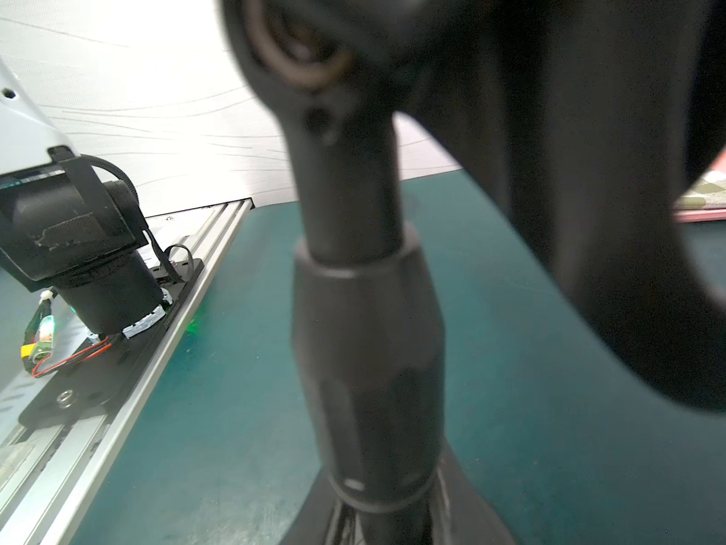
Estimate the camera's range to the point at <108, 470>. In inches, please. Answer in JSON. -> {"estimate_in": 8.3}
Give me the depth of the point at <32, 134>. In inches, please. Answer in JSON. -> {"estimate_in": 8.6}
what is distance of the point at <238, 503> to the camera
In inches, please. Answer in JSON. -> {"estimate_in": 7.1}
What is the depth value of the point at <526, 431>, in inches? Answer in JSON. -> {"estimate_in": 7.2}
